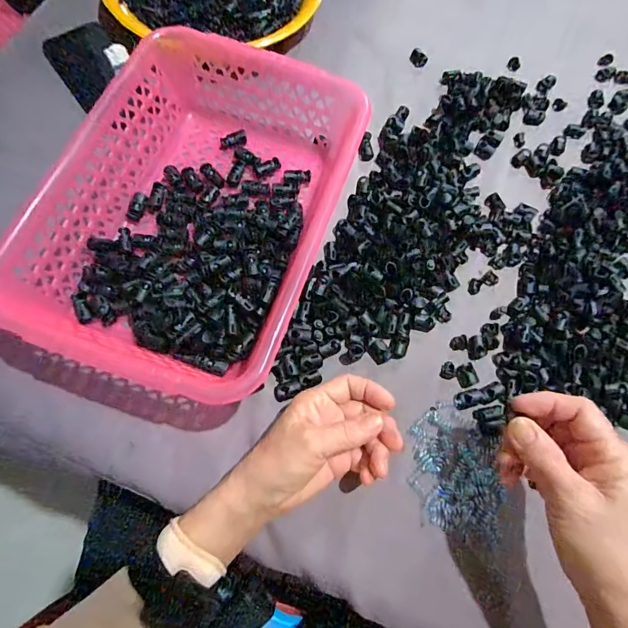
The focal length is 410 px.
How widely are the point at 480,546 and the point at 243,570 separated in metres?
0.181

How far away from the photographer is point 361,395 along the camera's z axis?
1.046 feet

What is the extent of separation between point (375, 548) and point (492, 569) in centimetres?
9.0

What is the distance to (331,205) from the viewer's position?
0.336m

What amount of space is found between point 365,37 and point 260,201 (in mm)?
280

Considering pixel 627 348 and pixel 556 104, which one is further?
pixel 556 104

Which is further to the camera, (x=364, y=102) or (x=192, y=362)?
(x=364, y=102)

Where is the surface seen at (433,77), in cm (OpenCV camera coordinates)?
(14.0, -27.7, 48.5)

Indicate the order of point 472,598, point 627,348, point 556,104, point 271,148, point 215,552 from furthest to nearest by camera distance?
1. point 556,104
2. point 271,148
3. point 627,348
4. point 472,598
5. point 215,552

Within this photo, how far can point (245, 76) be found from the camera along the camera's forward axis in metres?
0.399

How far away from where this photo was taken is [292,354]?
13.81 inches

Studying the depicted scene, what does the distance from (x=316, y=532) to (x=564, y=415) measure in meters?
0.196

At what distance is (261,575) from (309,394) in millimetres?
134

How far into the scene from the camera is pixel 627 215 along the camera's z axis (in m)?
0.408

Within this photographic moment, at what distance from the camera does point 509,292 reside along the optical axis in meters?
0.392

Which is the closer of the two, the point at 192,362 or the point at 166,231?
the point at 192,362

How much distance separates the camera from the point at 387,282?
36.7cm

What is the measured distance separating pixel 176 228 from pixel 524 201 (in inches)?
13.73

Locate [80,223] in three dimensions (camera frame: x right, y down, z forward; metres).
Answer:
(-0.198, -0.076, 0.354)

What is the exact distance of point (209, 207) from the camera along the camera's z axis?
1.291 ft

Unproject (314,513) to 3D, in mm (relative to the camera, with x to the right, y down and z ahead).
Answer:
(0, 155, 319)

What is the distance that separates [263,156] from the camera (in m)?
0.424

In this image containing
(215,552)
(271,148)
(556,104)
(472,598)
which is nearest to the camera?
(215,552)
